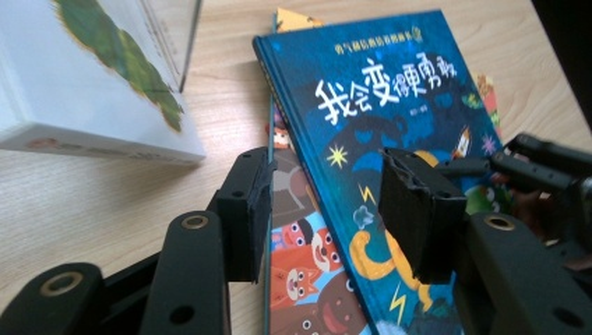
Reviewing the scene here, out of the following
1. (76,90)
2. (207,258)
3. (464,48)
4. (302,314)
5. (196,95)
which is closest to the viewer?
(207,258)

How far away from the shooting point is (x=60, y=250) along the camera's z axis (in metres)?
0.17

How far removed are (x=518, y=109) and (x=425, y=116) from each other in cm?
20.7

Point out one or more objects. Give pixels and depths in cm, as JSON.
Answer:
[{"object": "orange book", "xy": [300, 236], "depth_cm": 20.3}]

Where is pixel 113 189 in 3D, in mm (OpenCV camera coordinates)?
(-110, 13, 183)

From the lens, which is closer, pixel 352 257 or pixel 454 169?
pixel 352 257

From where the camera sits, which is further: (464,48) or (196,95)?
(464,48)

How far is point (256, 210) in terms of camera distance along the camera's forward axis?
0.08 m

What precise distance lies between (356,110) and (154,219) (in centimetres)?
16.2

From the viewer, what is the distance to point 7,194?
16.2 centimetres

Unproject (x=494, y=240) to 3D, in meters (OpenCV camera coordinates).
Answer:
(0.042, 0.016, 0.064)

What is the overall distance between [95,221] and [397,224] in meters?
0.17

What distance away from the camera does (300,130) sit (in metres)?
0.21

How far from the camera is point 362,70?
0.25 metres

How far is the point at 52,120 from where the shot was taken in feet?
0.26

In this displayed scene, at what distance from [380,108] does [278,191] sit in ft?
0.36

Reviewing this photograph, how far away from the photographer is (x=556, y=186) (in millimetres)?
207

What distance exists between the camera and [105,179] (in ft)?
0.60
